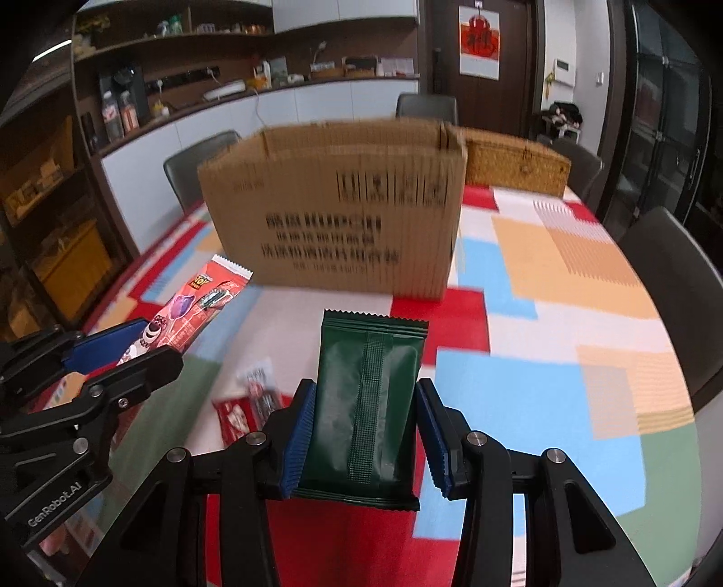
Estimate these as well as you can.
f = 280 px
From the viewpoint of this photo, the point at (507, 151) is 426 mm away.
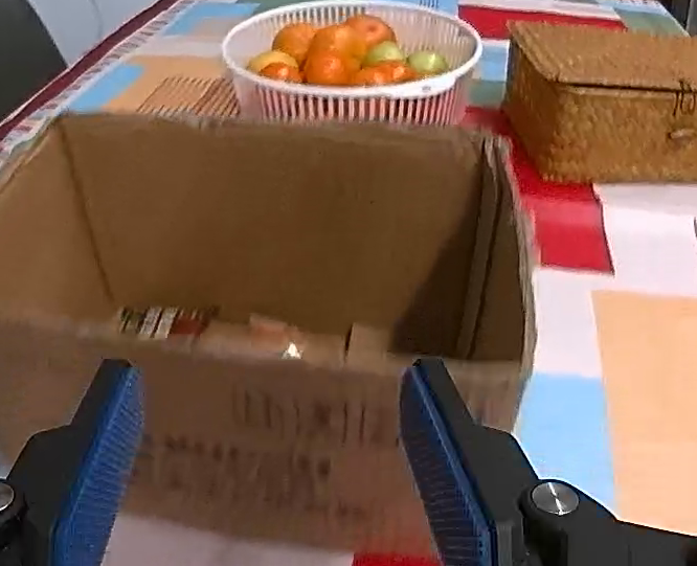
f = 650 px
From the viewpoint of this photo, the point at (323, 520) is 266 mm away.
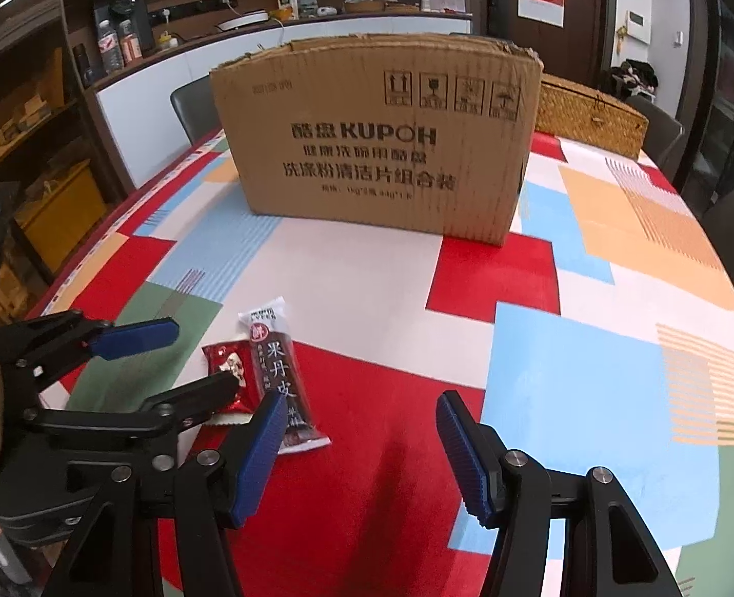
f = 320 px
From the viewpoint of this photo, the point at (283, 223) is 276 mm away.
